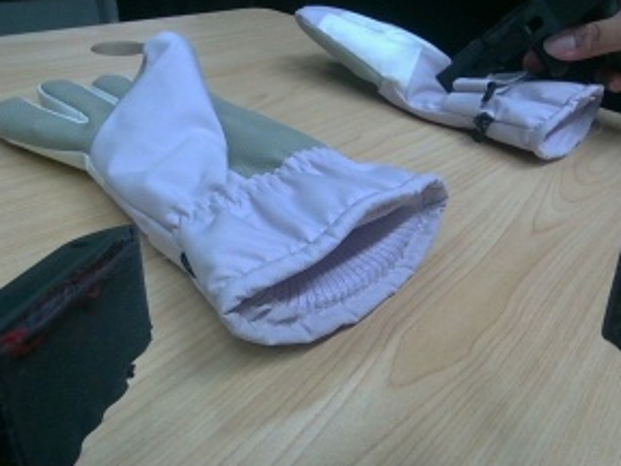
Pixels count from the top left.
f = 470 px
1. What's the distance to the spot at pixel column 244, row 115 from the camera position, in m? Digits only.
0.25
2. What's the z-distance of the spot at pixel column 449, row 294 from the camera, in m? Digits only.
0.19
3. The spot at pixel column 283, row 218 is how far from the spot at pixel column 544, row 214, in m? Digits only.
0.16
